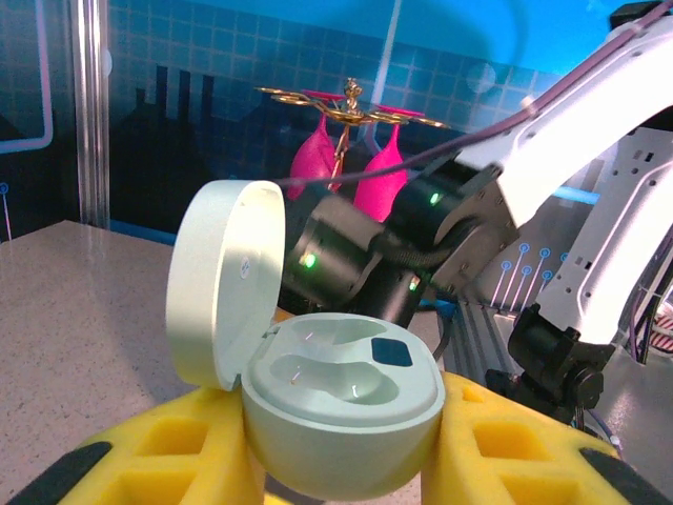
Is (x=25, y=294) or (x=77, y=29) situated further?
(x=77, y=29)

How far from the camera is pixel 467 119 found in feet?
2.165

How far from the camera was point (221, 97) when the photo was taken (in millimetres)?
706

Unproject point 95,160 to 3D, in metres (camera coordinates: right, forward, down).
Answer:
(-0.452, 0.760, -0.171)

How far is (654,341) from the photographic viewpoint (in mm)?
694

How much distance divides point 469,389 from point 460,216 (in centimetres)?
20.3

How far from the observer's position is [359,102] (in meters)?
0.676

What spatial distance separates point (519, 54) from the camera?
618mm

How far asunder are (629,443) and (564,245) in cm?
32.4

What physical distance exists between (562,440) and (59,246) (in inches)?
30.57

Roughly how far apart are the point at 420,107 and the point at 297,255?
50.4 centimetres

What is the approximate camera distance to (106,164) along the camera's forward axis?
775mm

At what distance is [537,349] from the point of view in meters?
0.409

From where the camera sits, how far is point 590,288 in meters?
0.376

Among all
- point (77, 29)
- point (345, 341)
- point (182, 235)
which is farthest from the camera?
point (77, 29)

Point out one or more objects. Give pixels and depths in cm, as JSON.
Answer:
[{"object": "open mint charging case", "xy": [337, 404], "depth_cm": 6.6}]

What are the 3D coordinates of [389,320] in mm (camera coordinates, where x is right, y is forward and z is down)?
(37, 288, 48)

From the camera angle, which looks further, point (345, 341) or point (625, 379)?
point (625, 379)
